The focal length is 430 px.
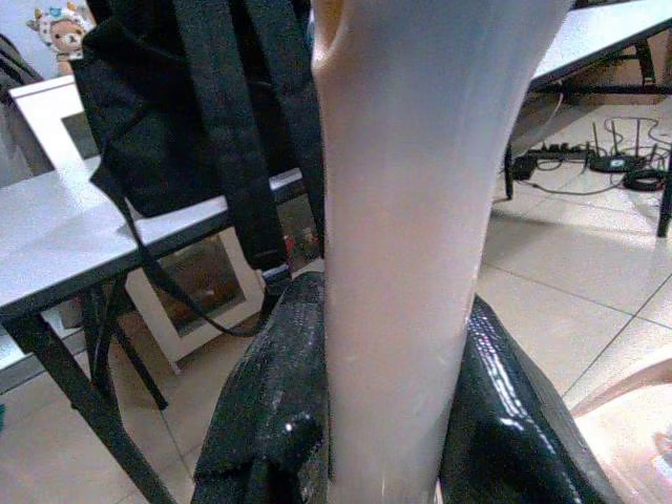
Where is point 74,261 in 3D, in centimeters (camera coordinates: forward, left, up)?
(43.6, 27.3, -0.7)

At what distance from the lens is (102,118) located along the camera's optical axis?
0.428 metres

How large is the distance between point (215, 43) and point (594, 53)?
68.2 centimetres

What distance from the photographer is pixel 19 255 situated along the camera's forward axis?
48.8cm

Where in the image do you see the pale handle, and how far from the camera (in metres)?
(403, 242), 0.055 metres

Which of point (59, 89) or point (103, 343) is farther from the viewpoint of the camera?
point (59, 89)

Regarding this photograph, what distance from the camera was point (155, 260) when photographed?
42.7 centimetres

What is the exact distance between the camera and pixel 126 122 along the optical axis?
42.9 cm

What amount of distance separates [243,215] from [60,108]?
0.805 metres

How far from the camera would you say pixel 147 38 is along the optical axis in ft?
1.250

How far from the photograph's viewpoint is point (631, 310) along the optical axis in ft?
3.439

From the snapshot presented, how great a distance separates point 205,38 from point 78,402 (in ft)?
1.394

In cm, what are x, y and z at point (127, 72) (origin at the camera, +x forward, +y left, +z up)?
(41.7, 20.9, 18.0)

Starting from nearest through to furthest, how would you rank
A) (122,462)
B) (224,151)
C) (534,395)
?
1. (534,395)
2. (224,151)
3. (122,462)

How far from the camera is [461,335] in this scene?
0.062 metres

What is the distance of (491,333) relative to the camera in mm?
63

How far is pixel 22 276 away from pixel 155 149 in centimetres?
18.7

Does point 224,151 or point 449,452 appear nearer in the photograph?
point 449,452
